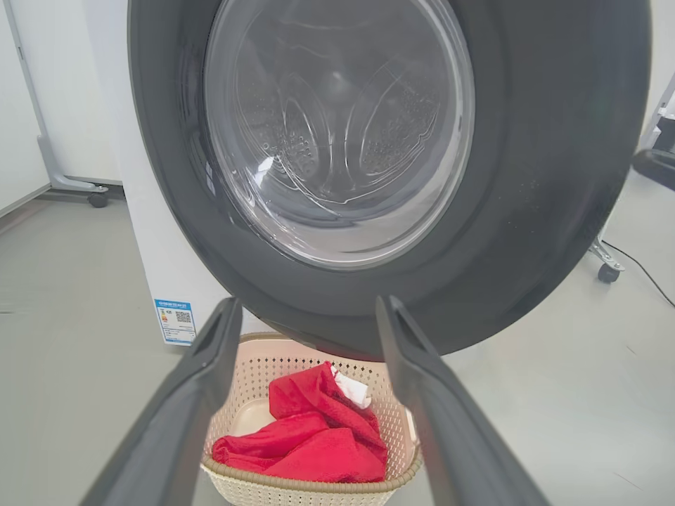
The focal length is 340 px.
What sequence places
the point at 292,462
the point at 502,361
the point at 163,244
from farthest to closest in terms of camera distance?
the point at 502,361, the point at 163,244, the point at 292,462

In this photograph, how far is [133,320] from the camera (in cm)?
63.5

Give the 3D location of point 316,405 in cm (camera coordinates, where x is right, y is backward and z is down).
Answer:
(-2.8, -47.2, 21.5)

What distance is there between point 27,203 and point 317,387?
102.2cm

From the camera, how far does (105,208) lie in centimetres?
95.7

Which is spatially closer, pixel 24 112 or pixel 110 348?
pixel 110 348

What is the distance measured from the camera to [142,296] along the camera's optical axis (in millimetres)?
695

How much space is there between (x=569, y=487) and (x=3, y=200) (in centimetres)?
141.8

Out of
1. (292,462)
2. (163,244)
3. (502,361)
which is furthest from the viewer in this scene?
(502,361)

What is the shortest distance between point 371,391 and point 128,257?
660 millimetres

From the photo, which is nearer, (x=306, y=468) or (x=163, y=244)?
(x=306, y=468)

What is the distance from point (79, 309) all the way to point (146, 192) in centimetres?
31.3

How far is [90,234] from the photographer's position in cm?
83.2

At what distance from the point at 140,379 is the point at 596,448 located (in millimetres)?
849

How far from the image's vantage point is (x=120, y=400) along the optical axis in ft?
1.623

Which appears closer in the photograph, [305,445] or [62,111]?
[305,445]

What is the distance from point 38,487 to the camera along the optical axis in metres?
0.370

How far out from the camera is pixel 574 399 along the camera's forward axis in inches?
29.82

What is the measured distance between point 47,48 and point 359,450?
1.158 m

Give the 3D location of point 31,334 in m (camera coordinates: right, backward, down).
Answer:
(-0.548, -0.547, 0.146)

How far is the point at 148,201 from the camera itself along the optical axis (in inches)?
20.80

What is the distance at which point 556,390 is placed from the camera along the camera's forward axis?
0.768 m

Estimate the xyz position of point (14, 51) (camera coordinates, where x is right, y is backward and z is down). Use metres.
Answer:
(-0.828, -0.791, -0.524)
